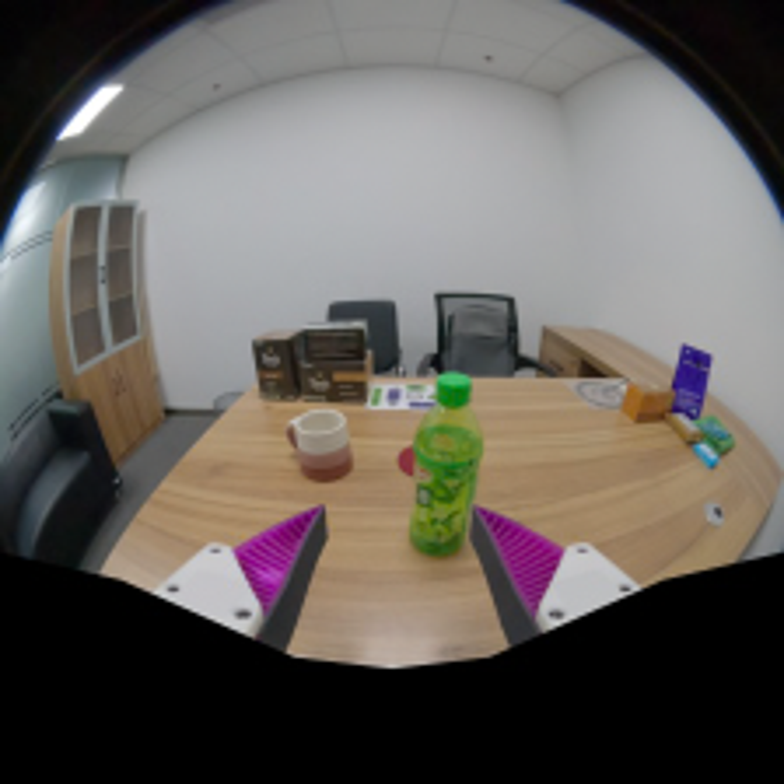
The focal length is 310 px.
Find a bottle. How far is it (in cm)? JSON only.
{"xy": [446, 446], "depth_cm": 24.8}
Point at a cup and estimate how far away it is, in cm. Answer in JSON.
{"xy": [320, 435], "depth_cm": 40.0}
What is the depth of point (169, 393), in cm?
196.8
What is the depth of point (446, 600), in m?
0.251
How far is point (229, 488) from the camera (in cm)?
40.2
